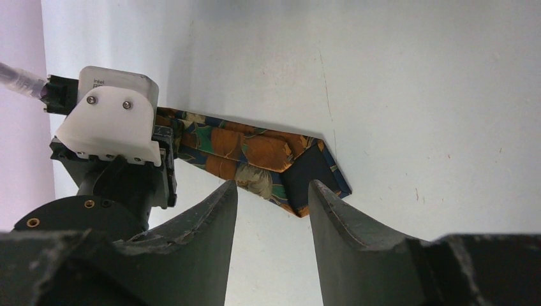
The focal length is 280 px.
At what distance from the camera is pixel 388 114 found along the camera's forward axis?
22.7cm

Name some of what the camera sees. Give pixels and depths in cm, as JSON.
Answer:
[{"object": "pale worktop", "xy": [415, 95], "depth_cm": 21.5}]

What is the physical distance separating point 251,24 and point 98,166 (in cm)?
20.5

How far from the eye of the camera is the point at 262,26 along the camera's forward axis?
0.287m

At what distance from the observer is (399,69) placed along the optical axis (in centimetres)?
22.0

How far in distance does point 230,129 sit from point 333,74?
0.428 ft

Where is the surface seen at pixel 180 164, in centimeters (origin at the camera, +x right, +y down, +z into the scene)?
(-12.6, 1.6, 37.6)

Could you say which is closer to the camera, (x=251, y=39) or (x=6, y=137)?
(x=251, y=39)

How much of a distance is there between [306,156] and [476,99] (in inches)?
5.51

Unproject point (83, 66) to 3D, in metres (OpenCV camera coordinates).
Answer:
(-0.354, -0.162, 0.507)

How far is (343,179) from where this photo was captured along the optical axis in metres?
0.252

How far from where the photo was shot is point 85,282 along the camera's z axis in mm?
37

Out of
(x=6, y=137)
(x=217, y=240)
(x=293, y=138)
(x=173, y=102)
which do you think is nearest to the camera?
(x=217, y=240)

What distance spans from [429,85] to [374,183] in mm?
89

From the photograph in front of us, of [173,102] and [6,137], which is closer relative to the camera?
[173,102]

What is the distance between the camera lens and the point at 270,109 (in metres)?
0.290

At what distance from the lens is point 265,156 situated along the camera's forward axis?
0.283 meters

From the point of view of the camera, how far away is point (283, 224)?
0.958ft
